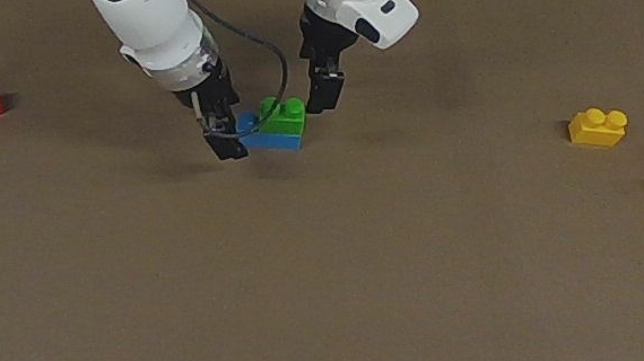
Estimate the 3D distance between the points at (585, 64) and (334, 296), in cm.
58.7
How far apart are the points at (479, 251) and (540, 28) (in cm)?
43.8
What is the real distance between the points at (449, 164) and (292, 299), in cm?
31.5
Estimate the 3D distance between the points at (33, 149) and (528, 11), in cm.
84.6
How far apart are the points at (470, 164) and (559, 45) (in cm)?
29.7
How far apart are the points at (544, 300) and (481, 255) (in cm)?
9.2
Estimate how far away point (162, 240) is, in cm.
93.8
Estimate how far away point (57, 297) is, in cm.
88.9
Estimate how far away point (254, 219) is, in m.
0.960
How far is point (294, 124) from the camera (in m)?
0.975
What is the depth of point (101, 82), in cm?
109.0
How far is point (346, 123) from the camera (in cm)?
105.1
